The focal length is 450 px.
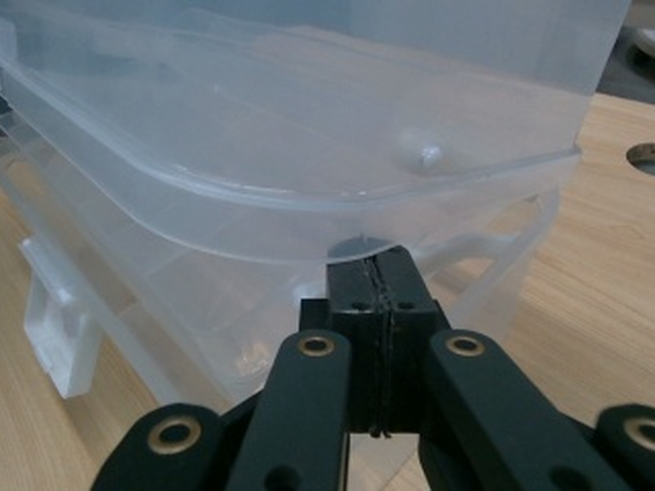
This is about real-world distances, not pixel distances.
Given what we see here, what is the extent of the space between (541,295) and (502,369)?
237 mm

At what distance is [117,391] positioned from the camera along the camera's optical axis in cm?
26.8

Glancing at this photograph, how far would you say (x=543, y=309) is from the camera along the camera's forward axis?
0.888ft

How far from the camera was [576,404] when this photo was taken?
0.745ft

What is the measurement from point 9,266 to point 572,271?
43.0cm

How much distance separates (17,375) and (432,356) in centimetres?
31.2

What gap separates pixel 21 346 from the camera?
302 millimetres

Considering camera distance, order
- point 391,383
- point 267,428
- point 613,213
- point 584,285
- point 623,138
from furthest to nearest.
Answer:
point 623,138
point 613,213
point 584,285
point 391,383
point 267,428

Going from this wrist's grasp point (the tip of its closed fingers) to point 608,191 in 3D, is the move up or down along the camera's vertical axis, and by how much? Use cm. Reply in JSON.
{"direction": "up", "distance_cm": 4.8}

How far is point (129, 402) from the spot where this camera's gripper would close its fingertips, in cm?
21.3

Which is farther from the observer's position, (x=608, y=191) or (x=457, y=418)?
(x=608, y=191)

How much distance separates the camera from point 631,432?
0.057 meters

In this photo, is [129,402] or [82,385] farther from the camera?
[129,402]

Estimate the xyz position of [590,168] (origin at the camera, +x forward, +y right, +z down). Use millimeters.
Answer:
(360, 214, -63)

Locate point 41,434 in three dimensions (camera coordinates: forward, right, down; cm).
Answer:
(25.3, -16.4, 10.9)

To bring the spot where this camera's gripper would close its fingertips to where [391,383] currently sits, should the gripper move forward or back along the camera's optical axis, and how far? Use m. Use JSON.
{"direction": "back", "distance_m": 0.029}

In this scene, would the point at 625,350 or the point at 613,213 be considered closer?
the point at 625,350

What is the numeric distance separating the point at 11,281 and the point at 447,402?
394 mm

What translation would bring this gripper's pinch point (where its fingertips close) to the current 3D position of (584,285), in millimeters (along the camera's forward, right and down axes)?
(166, 153, 19)

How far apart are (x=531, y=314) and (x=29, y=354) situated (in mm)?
326

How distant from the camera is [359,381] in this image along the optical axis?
8.4 centimetres

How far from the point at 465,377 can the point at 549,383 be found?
20.5 cm

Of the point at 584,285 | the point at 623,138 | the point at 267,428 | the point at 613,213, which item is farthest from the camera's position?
the point at 623,138

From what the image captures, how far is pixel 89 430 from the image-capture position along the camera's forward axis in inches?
9.91

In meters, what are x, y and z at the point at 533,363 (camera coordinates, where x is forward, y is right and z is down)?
(0.246, 0.114, 0.065)

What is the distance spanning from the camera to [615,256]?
0.292m

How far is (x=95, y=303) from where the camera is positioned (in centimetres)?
20.0
